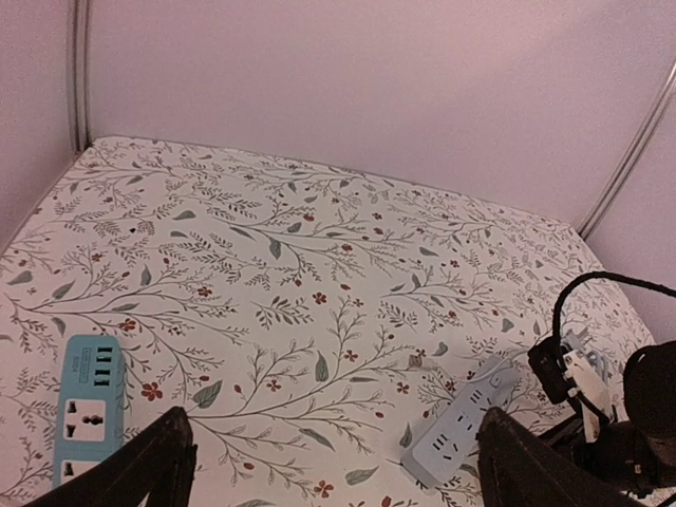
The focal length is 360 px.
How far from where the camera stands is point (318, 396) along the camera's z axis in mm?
311

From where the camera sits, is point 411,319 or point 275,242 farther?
point 275,242

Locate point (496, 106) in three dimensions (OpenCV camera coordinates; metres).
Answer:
(0.307, -0.269, 0.600)

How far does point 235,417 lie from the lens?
274mm

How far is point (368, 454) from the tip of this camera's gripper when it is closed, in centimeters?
22.6

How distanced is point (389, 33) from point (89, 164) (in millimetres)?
525

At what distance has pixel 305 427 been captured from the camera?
28.5 centimetres

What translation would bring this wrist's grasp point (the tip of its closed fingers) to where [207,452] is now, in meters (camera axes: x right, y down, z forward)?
(-0.101, 0.110, 0.151)

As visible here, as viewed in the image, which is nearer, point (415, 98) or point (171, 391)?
point (171, 391)

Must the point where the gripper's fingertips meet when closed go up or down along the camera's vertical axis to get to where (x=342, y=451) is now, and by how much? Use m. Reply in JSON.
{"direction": "down", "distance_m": 0.121}

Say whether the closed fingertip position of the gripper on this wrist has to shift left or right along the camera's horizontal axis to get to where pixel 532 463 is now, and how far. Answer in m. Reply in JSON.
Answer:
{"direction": "right", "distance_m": 0.044}

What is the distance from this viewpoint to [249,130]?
59.5cm

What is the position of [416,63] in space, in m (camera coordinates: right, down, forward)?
(0.138, -0.309, 0.542)

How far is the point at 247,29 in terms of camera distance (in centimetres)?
47.8

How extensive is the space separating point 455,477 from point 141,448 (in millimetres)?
307

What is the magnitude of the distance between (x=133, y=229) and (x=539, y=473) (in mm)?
458

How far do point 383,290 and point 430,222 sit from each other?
214mm

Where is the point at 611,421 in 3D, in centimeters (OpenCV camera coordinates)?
(23.7, 14.9, 22.1)

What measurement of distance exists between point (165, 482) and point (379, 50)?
0.601m

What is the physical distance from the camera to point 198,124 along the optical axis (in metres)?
0.574

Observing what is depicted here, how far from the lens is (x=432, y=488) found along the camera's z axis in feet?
0.860

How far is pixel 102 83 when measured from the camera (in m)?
0.491

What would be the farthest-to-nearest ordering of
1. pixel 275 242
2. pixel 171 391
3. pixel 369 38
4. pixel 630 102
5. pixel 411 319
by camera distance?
1. pixel 630 102
2. pixel 369 38
3. pixel 275 242
4. pixel 411 319
5. pixel 171 391

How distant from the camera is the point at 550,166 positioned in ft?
2.302

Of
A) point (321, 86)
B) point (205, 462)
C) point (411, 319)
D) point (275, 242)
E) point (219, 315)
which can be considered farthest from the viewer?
point (321, 86)

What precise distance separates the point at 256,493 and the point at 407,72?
0.611m

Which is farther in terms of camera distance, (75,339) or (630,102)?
(630,102)
